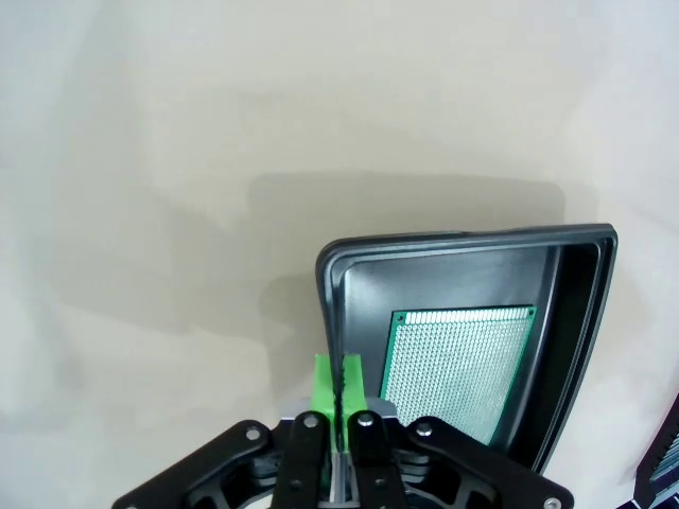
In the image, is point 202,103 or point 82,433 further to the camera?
point 82,433

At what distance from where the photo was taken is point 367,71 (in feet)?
0.456

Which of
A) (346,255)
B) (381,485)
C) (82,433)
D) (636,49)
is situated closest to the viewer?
(381,485)

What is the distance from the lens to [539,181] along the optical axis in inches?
6.38

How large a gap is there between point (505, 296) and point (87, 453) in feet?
0.892

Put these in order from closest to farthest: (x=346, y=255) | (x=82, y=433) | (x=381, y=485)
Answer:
(x=381, y=485), (x=346, y=255), (x=82, y=433)

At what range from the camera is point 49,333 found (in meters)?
0.161

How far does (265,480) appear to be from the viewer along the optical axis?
97 millimetres

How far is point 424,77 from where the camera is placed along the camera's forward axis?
142 millimetres

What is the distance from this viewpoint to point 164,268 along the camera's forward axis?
0.157 meters

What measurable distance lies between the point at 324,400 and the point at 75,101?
15.8 cm

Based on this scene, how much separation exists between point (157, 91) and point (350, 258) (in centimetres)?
10.3

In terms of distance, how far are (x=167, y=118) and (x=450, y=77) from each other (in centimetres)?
11.7

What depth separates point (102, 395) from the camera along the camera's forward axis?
0.176 metres

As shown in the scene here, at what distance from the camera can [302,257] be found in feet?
0.534

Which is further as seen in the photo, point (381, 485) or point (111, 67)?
point (111, 67)

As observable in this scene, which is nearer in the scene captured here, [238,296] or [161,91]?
[161,91]

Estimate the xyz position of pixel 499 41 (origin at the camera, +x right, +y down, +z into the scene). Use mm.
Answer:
(70, -95, 138)

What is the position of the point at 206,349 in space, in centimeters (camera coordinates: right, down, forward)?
(-6.4, 4.3, 17.3)

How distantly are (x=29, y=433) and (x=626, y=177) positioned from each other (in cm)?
41.0

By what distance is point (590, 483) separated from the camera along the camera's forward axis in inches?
10.61

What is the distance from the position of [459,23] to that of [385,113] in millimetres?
53

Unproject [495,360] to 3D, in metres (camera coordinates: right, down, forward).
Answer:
(0.083, 0.053, 0.188)
